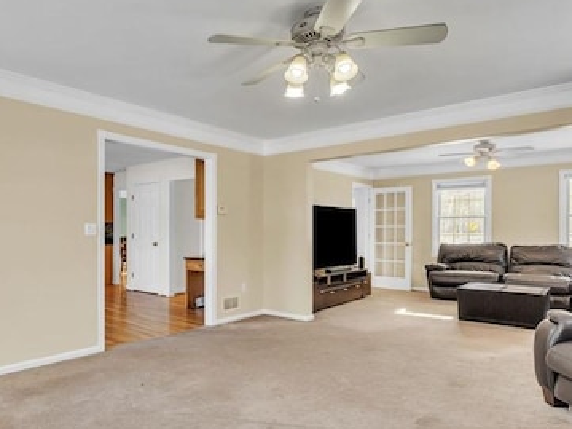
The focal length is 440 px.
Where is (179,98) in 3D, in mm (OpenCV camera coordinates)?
(-1030, -1095, 4079)

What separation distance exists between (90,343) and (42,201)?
1.38 meters

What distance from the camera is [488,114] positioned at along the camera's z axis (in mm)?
4671

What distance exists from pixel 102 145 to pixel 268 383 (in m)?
2.63

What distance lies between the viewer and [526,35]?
328cm

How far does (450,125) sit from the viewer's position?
4.88 m

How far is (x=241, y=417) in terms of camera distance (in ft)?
8.61

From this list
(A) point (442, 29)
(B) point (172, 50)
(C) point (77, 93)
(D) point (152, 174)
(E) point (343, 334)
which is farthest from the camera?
(D) point (152, 174)

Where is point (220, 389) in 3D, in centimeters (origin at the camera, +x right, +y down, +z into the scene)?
(-48, 127, 307)

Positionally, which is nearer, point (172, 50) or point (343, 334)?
point (172, 50)

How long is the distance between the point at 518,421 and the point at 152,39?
3299 millimetres

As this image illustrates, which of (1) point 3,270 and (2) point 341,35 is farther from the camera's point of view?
(1) point 3,270

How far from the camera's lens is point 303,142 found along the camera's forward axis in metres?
5.78

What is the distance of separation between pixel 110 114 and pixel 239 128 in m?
1.70

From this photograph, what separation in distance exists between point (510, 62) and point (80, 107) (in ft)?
11.5

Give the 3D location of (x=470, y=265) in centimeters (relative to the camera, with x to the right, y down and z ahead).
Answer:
(296, 88, 797)

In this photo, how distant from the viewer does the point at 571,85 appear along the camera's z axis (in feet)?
14.1

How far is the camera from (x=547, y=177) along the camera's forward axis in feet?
26.8

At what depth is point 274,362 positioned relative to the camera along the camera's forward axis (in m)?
3.81

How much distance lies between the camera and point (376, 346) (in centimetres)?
455

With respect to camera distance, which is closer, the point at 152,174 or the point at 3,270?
the point at 3,270

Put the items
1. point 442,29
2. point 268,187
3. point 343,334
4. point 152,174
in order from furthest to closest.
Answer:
point 152,174
point 268,187
point 343,334
point 442,29

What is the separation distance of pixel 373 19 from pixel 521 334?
418 centimetres
